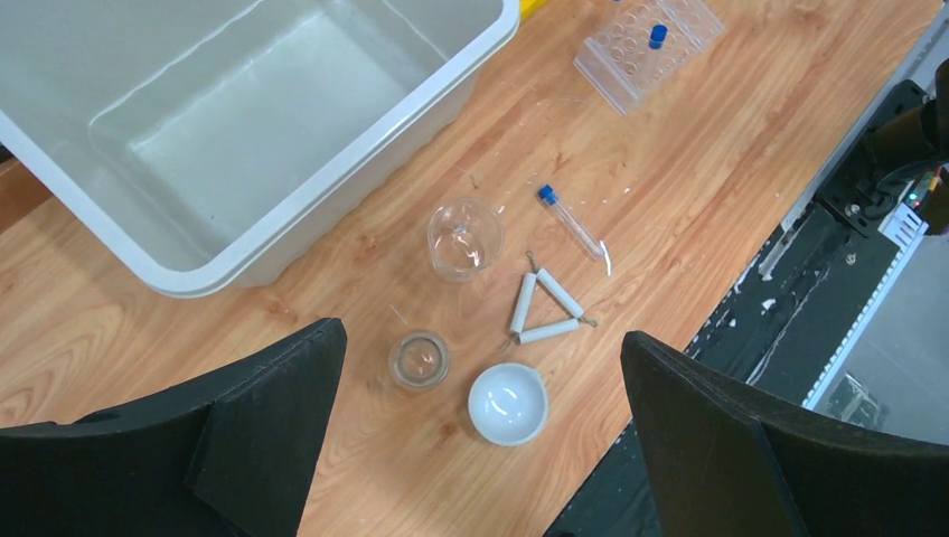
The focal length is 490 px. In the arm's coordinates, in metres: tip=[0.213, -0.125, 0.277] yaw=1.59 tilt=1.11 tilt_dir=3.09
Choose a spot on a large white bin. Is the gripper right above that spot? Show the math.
Large white bin: at (212, 120)
Going straight down, the gripper lands at: (445, 364)
Offset right in the picture ≈ -0.208 m
Offset up in the picture ≈ 0.203 m
Picture right, in the arm's axes = (cos(yaw), sin(yaw)) = (cos(1.59), sin(1.59)) = (-0.019, 1.000)
Picture up, in the arm's axes = (-sin(yaw), cos(yaw)) = (-1.000, -0.019)
Move = offset right · picture right + offset up · picture up = -0.208 · (-0.019, 1.000) + 0.203 · (-1.000, -0.019) = (-0.199, -0.212) m
Goal = tip + move = (0.213, -0.125) + (-0.199, -0.212) = (0.014, -0.337) m
Length of the move = √((-0.199)² + (-0.212)²) = 0.291 m
Lined up (within 0.02 m)? 0.291 ≥ 0.02, so no
